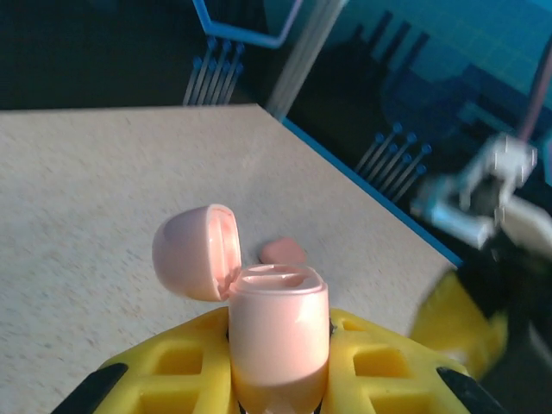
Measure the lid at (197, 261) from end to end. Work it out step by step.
Real span ≈ 2.1 cm
Edges: (192, 210), (201, 299)
Apparent span = sqrt((201 - 192)^2 + (299 - 210)^2) = 89 px
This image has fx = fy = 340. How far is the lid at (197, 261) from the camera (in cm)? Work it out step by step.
Distance from the camera = focal length * real span / apparent span = 340 * 2.1 / 89 = 8.0 cm
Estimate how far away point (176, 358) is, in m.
0.071
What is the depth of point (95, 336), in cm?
26.4
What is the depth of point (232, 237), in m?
0.084
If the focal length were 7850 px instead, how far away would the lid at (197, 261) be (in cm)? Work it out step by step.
Distance from the camera = focal length * real span / apparent span = 7850 * 2.1 / 89 = 185.2 cm
